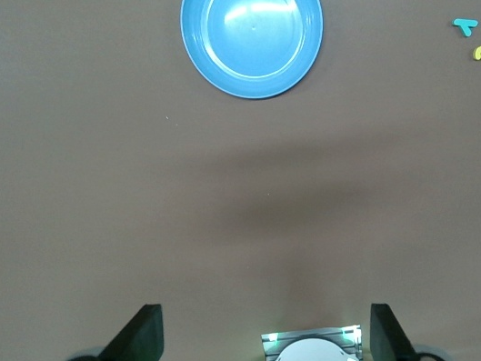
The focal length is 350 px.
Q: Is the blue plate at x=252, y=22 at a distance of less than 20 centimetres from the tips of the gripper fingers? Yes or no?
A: No
